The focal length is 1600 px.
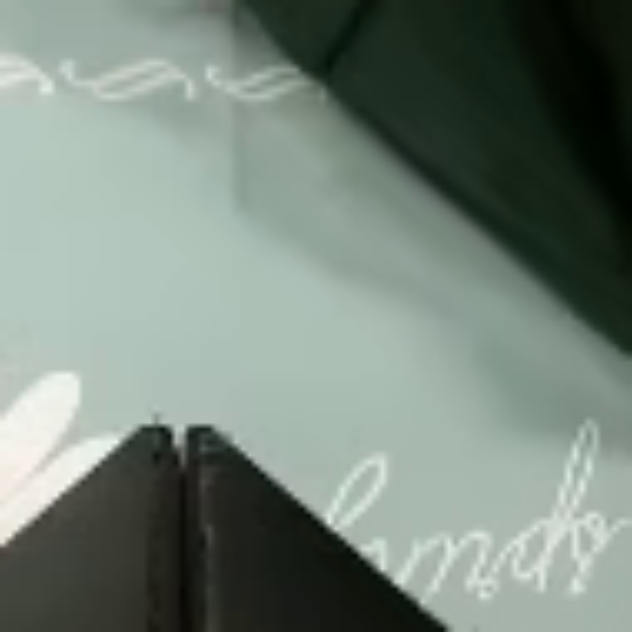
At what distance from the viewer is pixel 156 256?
1.201 feet

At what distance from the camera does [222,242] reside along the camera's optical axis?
374 millimetres

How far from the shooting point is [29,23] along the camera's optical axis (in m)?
0.347

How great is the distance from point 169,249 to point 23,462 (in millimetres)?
59

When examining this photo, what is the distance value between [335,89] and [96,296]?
78 millimetres

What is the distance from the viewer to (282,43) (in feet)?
1.229

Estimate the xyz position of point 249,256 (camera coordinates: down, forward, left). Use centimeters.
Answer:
(-1.4, 37.8, 1.6)

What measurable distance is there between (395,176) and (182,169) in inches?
2.27

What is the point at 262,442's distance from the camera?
38.3 centimetres

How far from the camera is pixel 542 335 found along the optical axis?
42.1 cm

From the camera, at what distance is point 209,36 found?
369 millimetres

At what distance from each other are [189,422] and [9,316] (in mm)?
51

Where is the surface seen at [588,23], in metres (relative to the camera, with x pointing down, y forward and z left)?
(-0.073, 0.401, -0.068)

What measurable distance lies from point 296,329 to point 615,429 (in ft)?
0.332

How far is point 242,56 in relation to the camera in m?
0.373

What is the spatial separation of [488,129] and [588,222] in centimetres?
3.8

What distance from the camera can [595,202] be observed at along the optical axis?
1.363ft

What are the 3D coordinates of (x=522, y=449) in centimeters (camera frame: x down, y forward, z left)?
(3.4, 42.0, -5.3)
